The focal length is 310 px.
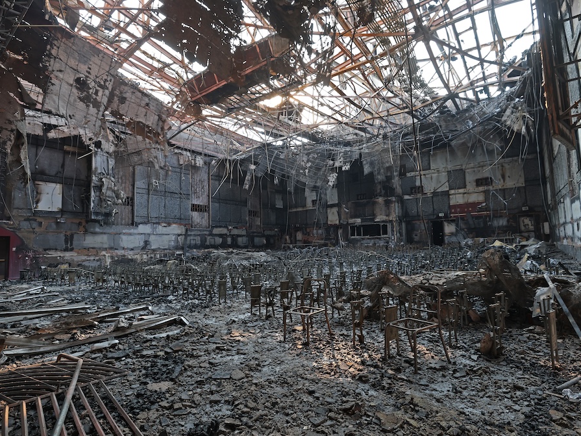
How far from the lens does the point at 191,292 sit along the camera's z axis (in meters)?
10.5

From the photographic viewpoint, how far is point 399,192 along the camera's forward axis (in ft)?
86.3

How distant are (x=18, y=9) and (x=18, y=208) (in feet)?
50.6

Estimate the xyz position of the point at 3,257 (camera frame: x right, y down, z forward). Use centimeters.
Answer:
(-1502, 207, 1590)

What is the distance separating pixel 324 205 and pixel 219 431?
28.1 metres

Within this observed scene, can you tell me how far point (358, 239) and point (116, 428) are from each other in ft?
87.1

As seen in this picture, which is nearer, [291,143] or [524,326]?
[524,326]

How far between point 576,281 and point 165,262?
61.3 ft

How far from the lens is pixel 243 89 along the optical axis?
736 cm

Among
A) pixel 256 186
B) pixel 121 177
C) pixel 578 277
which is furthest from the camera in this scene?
pixel 256 186

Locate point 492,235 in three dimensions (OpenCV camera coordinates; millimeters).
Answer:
(13849, 1204, 22096)

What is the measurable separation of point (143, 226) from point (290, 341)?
63.5 feet

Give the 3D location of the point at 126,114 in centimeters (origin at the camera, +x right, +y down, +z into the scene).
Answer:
(-372, -236, 699)

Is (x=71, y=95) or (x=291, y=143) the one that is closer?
(x=71, y=95)

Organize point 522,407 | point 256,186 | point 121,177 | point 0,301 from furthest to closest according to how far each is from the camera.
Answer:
1. point 256,186
2. point 121,177
3. point 0,301
4. point 522,407

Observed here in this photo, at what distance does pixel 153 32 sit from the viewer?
463 centimetres

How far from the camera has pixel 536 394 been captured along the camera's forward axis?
3.45 meters

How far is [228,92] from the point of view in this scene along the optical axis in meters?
7.37

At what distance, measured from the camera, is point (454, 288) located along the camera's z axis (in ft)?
21.1

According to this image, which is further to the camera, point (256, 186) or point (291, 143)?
point (256, 186)

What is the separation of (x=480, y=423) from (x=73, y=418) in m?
3.79

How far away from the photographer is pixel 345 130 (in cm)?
2229

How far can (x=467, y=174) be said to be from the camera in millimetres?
23567
